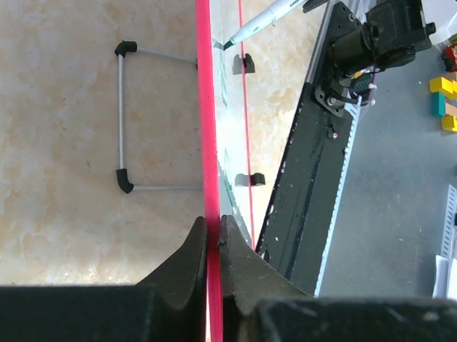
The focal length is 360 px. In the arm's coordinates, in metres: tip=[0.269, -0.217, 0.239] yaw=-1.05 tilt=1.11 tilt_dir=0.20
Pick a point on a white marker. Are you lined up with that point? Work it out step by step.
White marker: pixel (291, 2)
Where the gripper would land, going straight down: (87, 229)
Error right in the image ~ 0.059 m
Error up in the image ~ 0.130 m
Image right, in the arm's axes = (cos(yaw), sin(yaw)) = (cos(-1.05), sin(-1.05)) = (0.498, -0.867)
Image up, in the arm's axes = (-sin(yaw), cos(yaw)) = (0.867, 0.498)
Move = error right * image right + error up * image up = 0.059 * (0.498, -0.867) + 0.130 * (0.867, 0.498) = (0.142, 0.014) m
Target = tip + move = (0.269, -0.217) + (0.142, 0.014) = (0.411, -0.203) m
Distance to move = sqrt(0.142**2 + 0.014**2) = 0.143 m
Lined up (within 0.02 m)? 0.143 >= 0.02, so no
